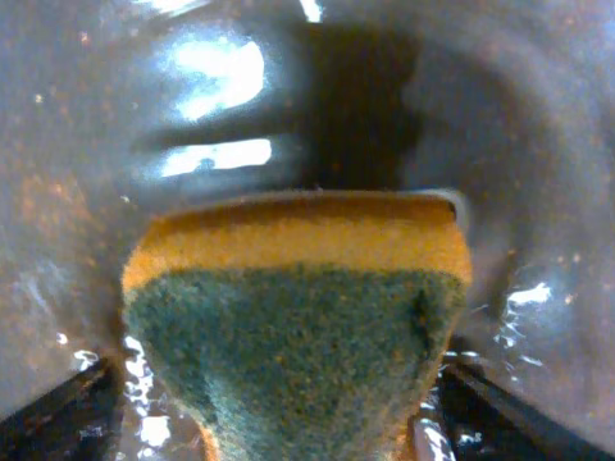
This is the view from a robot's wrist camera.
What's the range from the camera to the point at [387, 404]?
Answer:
7.7 centimetres
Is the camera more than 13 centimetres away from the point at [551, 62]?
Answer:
nope
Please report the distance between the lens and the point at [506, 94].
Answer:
7.4 centimetres
